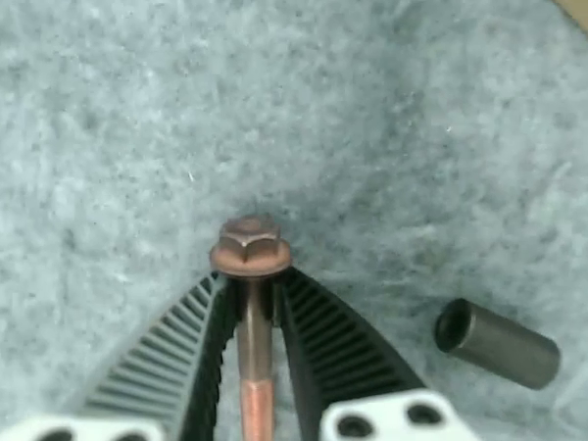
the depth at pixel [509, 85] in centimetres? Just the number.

14.1

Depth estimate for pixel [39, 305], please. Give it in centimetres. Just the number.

13.6

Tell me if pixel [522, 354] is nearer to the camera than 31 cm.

Yes

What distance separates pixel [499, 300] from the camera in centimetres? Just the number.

15.1

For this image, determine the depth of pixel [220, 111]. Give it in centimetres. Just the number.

13.1

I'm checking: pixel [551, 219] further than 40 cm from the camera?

No

